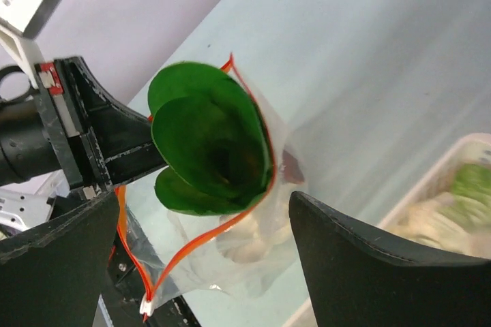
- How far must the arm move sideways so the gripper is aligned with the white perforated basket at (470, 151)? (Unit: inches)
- 10.4 in right
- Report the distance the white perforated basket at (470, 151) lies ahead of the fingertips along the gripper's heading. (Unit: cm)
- 11.1 cm
